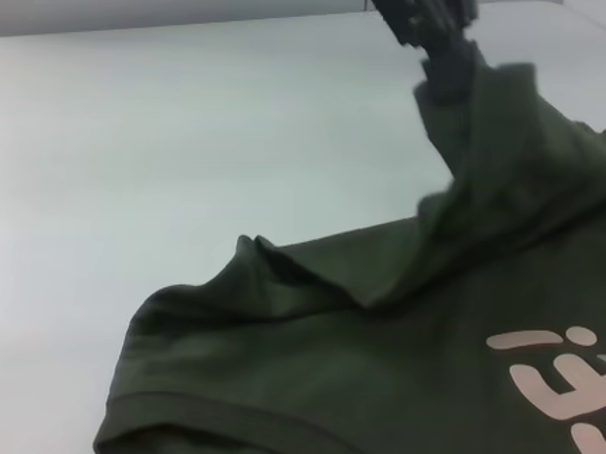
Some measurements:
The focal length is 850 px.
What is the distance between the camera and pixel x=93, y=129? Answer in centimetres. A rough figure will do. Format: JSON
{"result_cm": 61}
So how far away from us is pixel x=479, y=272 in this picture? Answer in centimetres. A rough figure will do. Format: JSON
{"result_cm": 44}
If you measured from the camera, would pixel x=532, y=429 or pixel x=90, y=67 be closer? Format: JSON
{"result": "pixel x=532, y=429"}
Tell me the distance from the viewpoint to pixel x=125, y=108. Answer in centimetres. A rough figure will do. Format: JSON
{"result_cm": 64}
